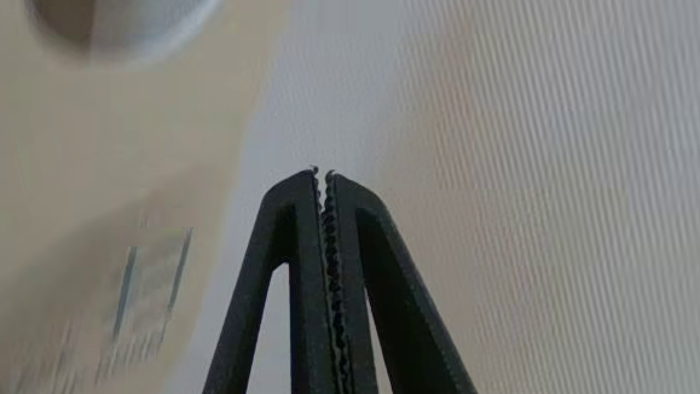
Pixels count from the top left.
What's the camera's distance to the surface at (545, 97)?
1) 8.3 inches
2) 4.6 inches
1)
Estimate the camera's range to the surface at (518, 32).
1) 4.4 inches
2) 8.2 inches
2)
is the camera less than 4.2 inches away from the surface at (603, 251)
1) Yes
2) No
2)
What's the z-distance of the surface at (481, 23) from the camera?
1) 8.3 inches
2) 14.9 inches
3) 4.6 inches
4) 2.5 inches
1)
What's the range from the camera to the surface at (607, 71)?
1) 8.0 inches
2) 16.5 inches
1)
